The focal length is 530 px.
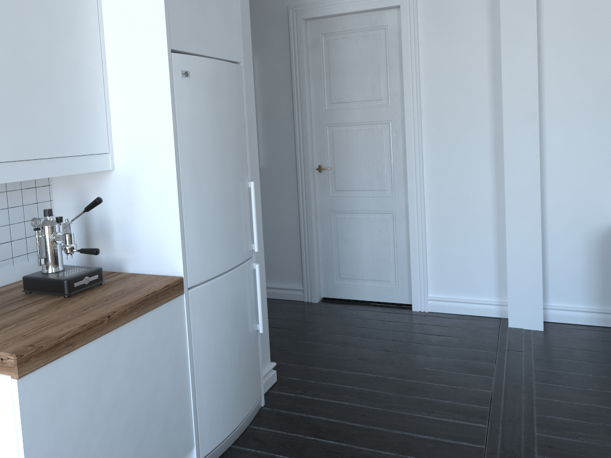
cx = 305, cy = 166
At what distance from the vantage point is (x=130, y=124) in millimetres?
2217

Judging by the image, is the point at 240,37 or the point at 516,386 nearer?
the point at 240,37

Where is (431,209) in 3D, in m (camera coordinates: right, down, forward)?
(0.96, 0.33, 4.01)

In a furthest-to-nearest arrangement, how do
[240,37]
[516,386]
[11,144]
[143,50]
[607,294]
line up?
[607,294], [516,386], [240,37], [143,50], [11,144]

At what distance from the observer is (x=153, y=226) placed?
2217 millimetres

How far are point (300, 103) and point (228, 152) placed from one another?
192 centimetres

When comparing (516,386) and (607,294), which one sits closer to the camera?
(516,386)

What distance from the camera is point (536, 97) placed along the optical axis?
11.4 feet

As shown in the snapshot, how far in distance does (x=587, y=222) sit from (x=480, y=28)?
1537 millimetres

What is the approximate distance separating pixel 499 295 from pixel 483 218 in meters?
0.58

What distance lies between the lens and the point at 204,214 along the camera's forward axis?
2303mm

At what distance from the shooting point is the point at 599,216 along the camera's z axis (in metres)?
3.58

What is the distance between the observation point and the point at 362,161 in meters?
4.24

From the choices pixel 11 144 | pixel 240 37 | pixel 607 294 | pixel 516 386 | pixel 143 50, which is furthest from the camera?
pixel 607 294

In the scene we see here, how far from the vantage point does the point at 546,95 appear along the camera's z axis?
143 inches

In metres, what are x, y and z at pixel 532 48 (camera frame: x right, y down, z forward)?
(1.50, -0.78, 3.47)

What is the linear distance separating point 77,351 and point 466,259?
118 inches

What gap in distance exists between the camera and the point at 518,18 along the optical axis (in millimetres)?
3482

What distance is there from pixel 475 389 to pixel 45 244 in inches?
90.3

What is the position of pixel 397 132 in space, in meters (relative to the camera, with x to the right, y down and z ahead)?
(0.72, -0.26, 4.11)

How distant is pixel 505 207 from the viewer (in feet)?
11.9

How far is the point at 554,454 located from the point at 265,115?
10.2ft

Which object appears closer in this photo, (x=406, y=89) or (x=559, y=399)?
(x=559, y=399)
